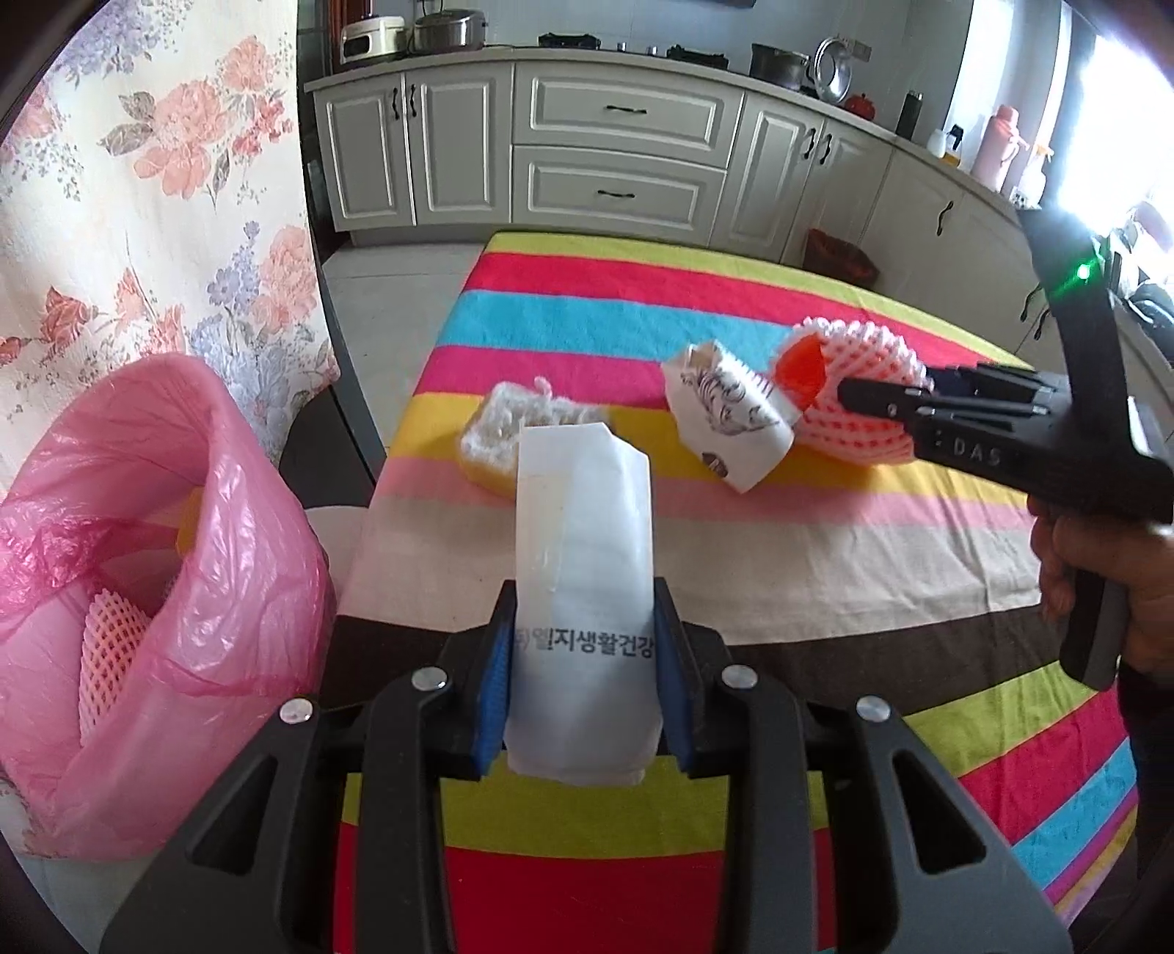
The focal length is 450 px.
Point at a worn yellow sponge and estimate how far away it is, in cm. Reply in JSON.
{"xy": [486, 455], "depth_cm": 18.8}
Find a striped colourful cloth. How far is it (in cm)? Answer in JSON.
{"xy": [845, 581], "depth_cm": 19.3}
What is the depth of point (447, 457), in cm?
21.9
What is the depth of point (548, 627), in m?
0.101
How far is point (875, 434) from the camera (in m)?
0.200
